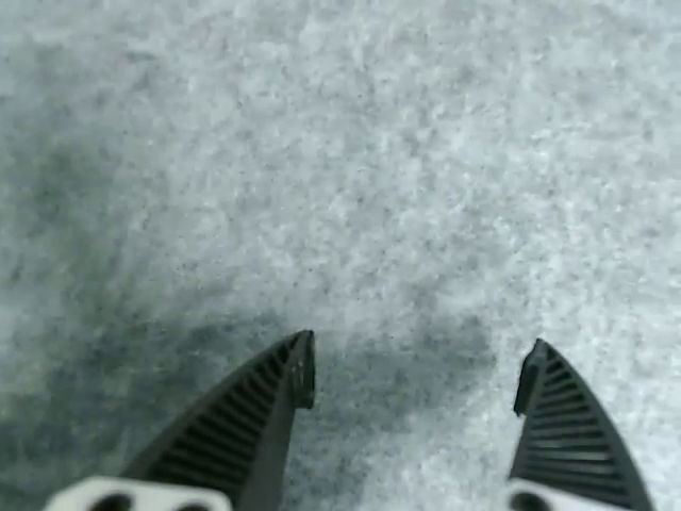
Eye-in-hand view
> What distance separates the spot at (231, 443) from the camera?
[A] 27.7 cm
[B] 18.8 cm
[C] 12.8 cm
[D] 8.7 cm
D
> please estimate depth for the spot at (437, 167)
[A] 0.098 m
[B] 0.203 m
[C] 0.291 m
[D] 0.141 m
D
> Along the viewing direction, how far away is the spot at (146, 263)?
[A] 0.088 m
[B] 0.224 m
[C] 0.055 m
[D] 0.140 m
D
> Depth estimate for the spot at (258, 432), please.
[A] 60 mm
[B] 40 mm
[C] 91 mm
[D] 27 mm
C
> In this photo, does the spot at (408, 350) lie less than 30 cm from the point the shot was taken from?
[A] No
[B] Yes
B
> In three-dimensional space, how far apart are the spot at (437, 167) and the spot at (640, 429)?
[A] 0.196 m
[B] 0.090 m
B
